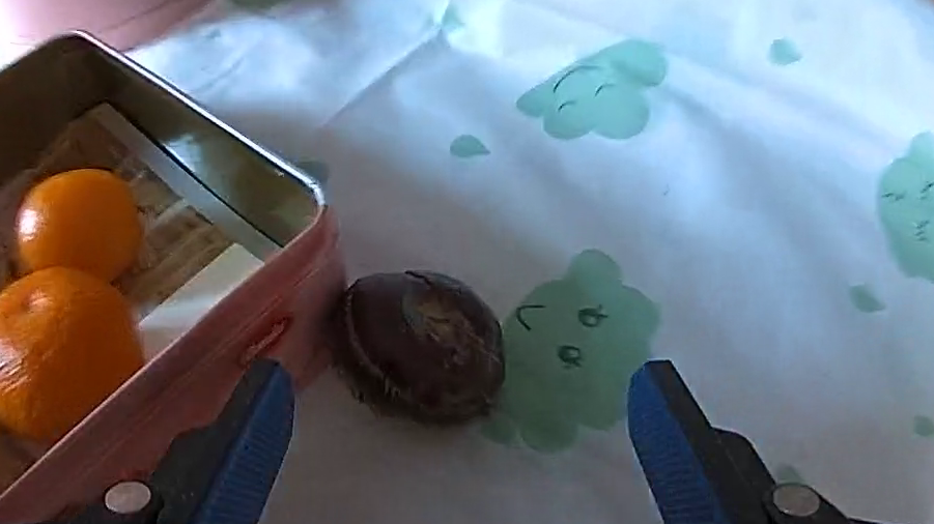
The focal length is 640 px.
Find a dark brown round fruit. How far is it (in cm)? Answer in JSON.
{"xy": [424, 346], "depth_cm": 14.2}
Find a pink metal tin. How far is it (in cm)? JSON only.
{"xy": [202, 352], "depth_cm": 11.9}
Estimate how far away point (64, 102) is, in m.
0.211
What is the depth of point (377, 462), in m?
0.146
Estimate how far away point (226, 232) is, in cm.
19.2
